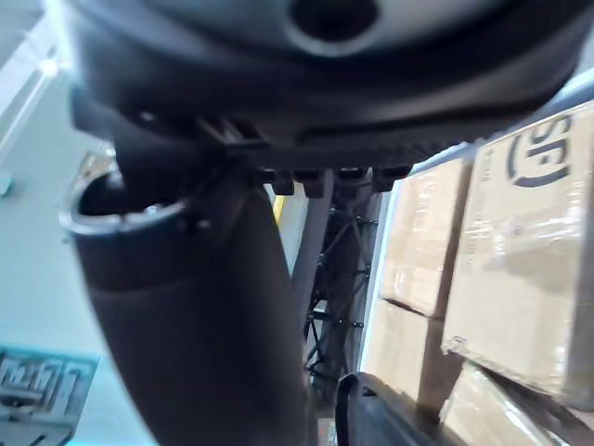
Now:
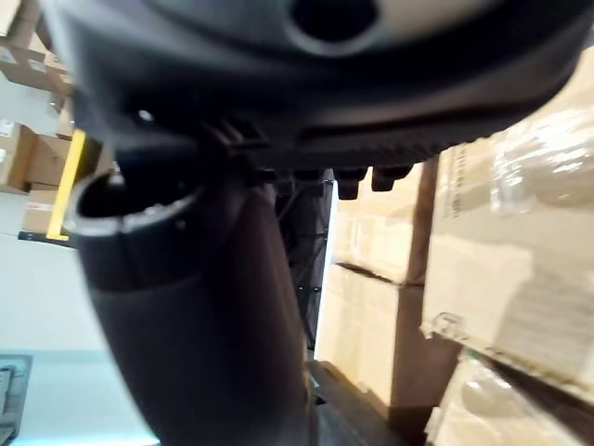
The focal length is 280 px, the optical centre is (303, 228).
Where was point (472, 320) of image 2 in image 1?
[472, 341]
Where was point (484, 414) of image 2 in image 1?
[476, 402]
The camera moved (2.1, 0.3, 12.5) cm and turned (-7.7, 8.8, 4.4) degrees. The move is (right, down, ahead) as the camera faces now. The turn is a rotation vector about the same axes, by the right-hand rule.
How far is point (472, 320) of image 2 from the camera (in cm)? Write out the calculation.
In image 1: (472, 341)
Lens distortion: small
With the camera's turn undone = (472, 341) rotated by (7.7, -8.8, -4.4) degrees = (419, 283)
Shift in x = 419 − 472 = -53 px
Pixels from centre = 419 − 303 = 116 px
Depth = (focal length × move right − pixels from centre × move ahead) ÷ shift = (280 × 2.1 − 116 × 12.5) ÷ (-53) = (588 − 1450) ÷ (-53) = -862 ÷ (-53) = 16.3 cm
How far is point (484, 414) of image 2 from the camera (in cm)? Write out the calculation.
In image 1: (476, 402)
Lens distortion: small
With the camera's turn undone = (476, 402) rotated by (7.7, -8.8, -4.4) degrees = (422, 333)
Shift in y = 333 − 414 = -81 px
Pixels from centre = 333 − 228 = 105 px
Depth = (focal length × move down − pixels from centre × move ahead) ÷ shift = (280 × 0.3 − 105 × 12.5) ÷ (-81) = (84 − 1312.5) ÷ (-81) = -1228.5 ÷ (-81) = 15.2 cm
